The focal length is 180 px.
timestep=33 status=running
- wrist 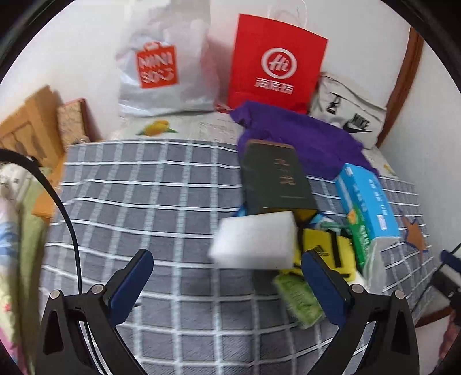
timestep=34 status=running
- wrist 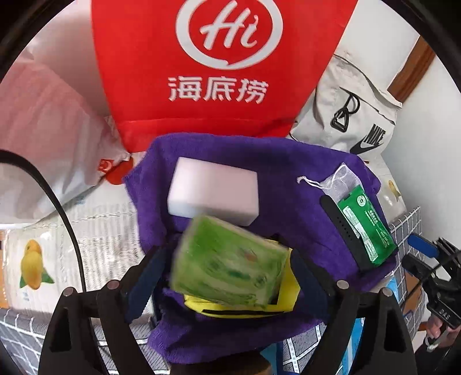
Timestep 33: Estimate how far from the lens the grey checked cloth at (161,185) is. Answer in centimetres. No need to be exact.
25
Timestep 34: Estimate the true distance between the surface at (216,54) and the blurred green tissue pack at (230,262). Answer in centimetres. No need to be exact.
16
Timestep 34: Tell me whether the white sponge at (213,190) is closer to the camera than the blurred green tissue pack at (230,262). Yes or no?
No
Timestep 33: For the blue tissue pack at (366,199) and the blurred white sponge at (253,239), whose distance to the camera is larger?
blue tissue pack
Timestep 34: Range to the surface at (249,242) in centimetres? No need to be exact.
11
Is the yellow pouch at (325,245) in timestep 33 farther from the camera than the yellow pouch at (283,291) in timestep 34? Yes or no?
Yes
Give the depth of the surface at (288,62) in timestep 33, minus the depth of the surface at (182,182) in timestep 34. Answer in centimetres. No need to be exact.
16
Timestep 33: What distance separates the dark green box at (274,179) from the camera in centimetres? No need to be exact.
20
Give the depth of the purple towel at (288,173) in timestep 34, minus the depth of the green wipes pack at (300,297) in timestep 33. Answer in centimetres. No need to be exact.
7
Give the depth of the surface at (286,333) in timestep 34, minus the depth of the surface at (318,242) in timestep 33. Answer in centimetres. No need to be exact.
-8
